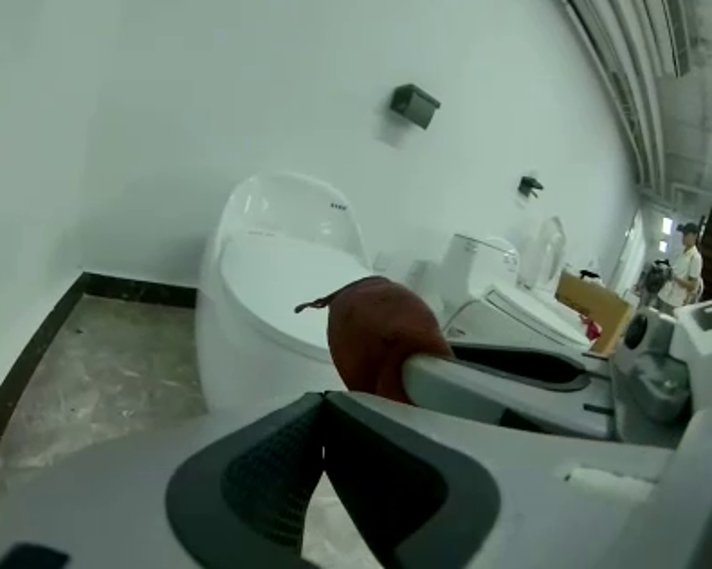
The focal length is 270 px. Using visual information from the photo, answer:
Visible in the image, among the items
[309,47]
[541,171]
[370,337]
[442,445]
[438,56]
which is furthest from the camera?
[541,171]

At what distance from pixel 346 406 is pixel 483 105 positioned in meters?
1.643

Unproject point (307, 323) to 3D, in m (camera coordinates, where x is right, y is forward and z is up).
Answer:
(-0.067, 0.375, -0.055)

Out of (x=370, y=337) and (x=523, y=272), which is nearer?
(x=370, y=337)

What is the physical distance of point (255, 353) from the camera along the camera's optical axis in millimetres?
363

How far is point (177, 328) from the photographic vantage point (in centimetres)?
84.1

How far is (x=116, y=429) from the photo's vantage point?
44.7 centimetres

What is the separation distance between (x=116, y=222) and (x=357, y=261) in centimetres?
85.4

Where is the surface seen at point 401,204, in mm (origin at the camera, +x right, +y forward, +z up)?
(217, 1243, 375)

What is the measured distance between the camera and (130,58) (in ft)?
1.678

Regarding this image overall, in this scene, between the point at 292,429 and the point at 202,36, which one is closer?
the point at 292,429

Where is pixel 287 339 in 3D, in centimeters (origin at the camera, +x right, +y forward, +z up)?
(-8.6, 34.0, -7.2)

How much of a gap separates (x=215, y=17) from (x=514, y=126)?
1.640m

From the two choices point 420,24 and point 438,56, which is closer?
point 420,24

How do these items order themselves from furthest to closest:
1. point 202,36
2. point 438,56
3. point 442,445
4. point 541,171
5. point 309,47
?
point 541,171, point 438,56, point 309,47, point 202,36, point 442,445

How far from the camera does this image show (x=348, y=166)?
1046mm

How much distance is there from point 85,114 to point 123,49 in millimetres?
248

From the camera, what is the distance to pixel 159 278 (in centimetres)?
88.6

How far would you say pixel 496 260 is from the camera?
1.249 meters

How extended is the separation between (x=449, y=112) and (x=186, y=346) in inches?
58.85

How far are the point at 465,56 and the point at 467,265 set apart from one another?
1.033 meters

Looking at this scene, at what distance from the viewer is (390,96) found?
980 mm

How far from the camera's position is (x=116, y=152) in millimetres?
630
